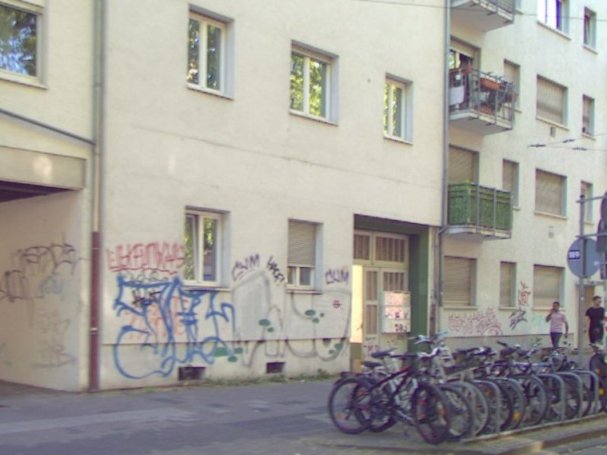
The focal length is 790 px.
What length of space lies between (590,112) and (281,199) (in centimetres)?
1603

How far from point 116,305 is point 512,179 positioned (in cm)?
1470

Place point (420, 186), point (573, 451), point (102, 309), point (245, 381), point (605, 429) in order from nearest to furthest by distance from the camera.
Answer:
1. point (573, 451)
2. point (605, 429)
3. point (102, 309)
4. point (245, 381)
5. point (420, 186)

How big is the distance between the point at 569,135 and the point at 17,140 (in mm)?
16675

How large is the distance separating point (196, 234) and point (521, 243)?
1254 centimetres

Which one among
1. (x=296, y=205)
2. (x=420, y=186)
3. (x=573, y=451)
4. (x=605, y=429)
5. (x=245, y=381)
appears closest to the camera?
(x=573, y=451)

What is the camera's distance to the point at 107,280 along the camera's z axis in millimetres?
12442

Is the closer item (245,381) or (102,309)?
(102,309)

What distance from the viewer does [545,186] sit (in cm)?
2582

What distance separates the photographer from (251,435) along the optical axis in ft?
30.1

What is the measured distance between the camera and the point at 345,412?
1005cm

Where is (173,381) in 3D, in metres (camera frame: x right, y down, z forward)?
(-2.24, 2.56, 13.46)

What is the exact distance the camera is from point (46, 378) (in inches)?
498

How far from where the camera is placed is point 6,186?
40.5 feet

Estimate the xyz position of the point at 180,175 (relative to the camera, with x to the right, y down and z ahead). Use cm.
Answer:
(-214, -88, 1380)

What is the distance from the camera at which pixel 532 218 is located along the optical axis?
970 inches

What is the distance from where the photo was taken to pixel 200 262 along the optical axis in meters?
15.8

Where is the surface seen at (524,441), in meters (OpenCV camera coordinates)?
(2.52, 2.42, 9.73)

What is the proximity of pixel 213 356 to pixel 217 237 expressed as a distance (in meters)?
2.13

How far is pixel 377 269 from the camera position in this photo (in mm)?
19476

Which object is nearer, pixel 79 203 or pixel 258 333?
pixel 79 203

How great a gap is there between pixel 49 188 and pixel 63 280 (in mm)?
1492

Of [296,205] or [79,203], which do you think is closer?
[79,203]
